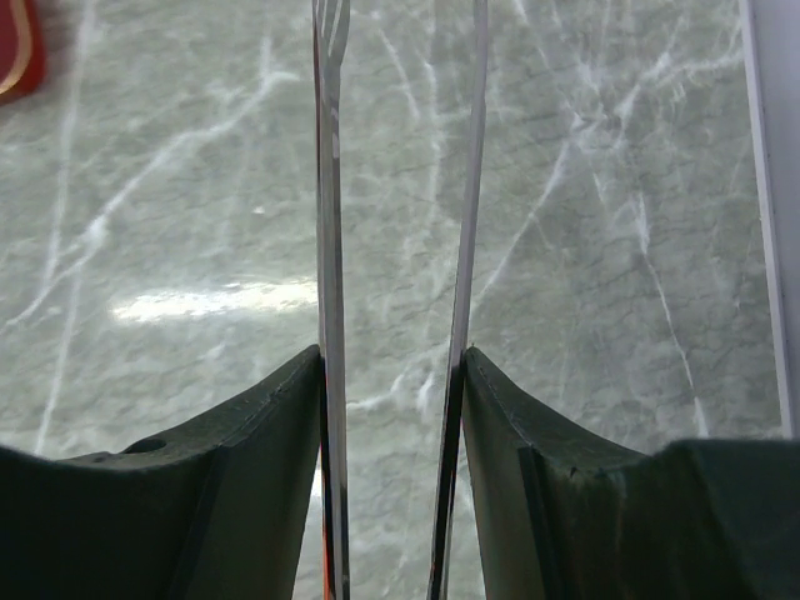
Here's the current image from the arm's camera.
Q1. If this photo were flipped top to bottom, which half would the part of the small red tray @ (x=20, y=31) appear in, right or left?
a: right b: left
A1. b

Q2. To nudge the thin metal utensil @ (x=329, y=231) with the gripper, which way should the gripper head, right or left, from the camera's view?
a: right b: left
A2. b

